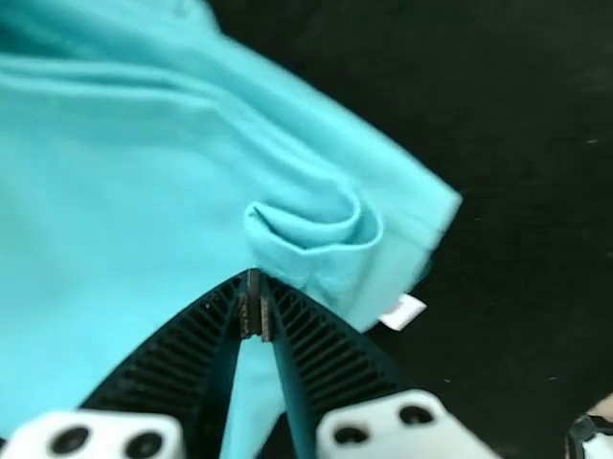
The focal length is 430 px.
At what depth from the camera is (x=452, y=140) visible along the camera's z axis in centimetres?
15.1

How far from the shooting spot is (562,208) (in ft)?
0.500

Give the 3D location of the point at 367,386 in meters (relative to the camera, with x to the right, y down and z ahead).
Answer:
(0.012, 0.032, 0.087)

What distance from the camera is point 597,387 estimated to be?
164 millimetres

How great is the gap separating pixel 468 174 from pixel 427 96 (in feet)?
0.102

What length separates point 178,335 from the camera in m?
0.102

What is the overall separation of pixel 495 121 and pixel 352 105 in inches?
1.93

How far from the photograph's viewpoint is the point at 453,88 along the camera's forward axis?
0.484ft

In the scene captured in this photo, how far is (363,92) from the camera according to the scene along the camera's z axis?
15.0 cm

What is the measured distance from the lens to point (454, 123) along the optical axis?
150 millimetres

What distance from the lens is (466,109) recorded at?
0.149 meters

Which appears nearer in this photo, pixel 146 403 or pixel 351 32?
pixel 146 403

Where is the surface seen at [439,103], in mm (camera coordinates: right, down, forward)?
(46, -42, 149)

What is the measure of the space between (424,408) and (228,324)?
0.051 m

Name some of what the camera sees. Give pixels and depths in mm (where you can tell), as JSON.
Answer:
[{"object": "white tag", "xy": [402, 310], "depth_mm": 165}, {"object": "teal shirt", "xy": [145, 172]}]

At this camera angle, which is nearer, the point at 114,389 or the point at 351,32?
the point at 114,389

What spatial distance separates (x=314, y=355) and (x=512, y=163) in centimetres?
10.1
